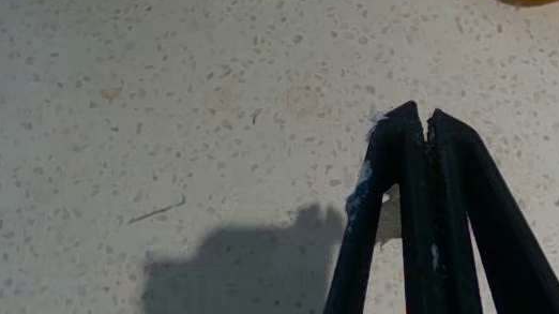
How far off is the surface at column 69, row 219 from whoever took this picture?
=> around 31.5 centimetres
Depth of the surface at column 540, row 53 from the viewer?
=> around 31.1 centimetres
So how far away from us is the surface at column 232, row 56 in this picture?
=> around 33.1 centimetres
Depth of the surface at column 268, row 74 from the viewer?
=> around 32.6 centimetres
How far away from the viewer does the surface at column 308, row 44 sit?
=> around 32.8 centimetres
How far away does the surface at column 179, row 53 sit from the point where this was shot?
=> around 33.5 centimetres
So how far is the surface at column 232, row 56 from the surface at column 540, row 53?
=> around 14.3 centimetres
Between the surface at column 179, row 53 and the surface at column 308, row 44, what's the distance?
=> around 6.1 centimetres
